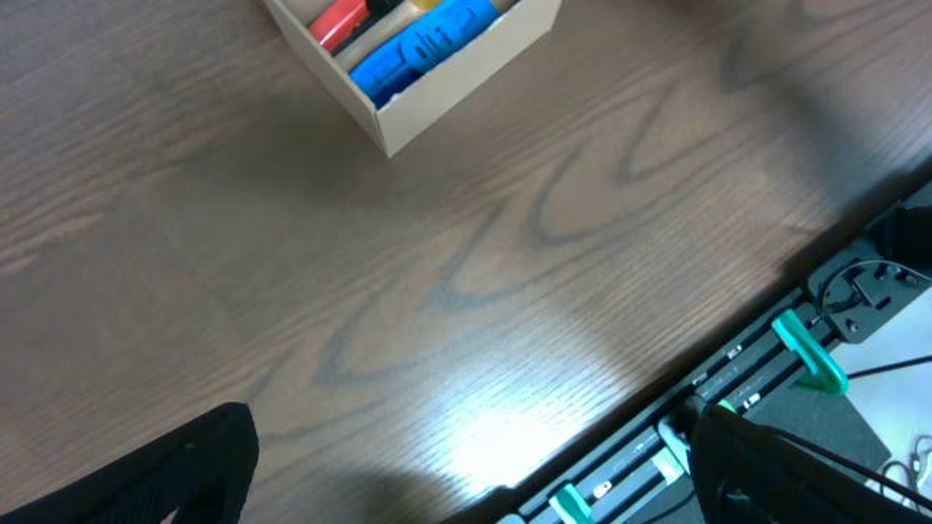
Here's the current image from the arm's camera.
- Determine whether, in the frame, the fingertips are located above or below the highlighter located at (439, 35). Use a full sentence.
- In the frame, the fingertips are below the highlighter located at (439, 35).
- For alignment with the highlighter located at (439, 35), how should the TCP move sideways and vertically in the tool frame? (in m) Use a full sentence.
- The horizontal and vertical correction to target the highlighter located at (439, 35) is 0.026 meters to the left and 0.069 meters up.
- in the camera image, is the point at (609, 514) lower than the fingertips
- Yes.
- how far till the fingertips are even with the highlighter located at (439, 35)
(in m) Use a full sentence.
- Along the tool axis, the highlighter located at (439, 35) sits beyond the tool tip by 0.363 meters.
